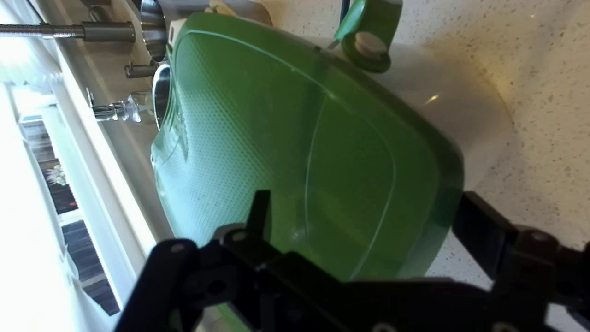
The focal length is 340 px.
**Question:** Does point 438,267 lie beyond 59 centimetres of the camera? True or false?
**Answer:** false

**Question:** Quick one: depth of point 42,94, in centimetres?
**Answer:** 88.3 centimetres

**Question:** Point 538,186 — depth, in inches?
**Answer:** 11.7 inches

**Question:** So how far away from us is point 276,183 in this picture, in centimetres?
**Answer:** 17.9 centimetres

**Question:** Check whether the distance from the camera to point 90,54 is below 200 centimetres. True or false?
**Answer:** true

